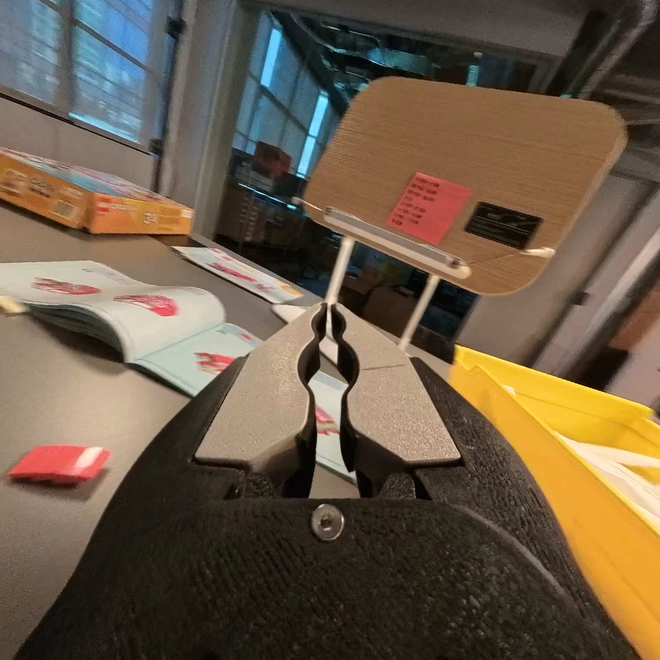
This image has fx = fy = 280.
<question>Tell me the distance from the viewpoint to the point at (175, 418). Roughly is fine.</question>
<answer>Close to 8 cm.</answer>
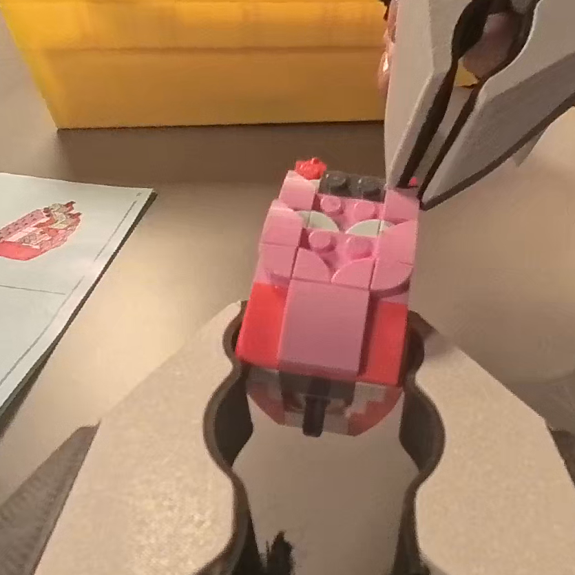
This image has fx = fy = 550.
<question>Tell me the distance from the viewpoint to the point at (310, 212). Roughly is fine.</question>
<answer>Close to 13 cm.</answer>
